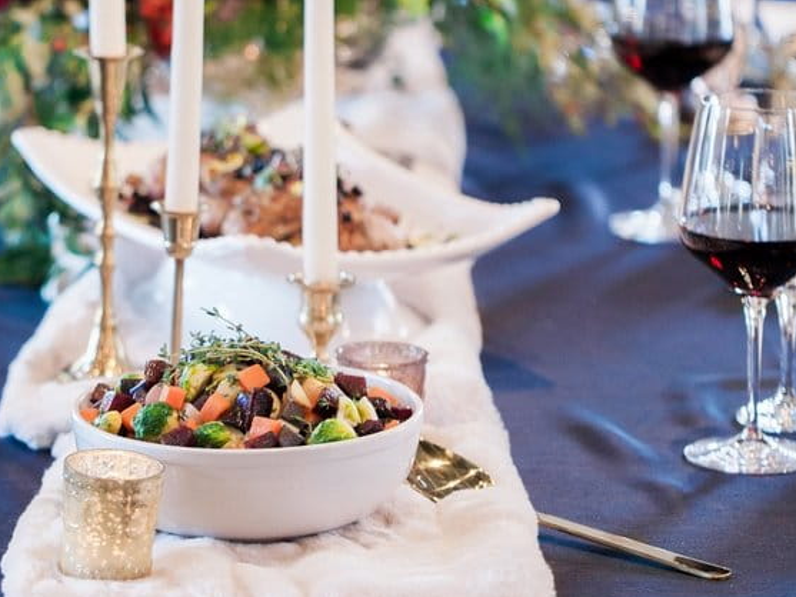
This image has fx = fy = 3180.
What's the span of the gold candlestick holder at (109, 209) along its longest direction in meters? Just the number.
0.19

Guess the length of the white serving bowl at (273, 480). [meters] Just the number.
0.17

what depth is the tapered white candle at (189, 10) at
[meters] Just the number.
1.78

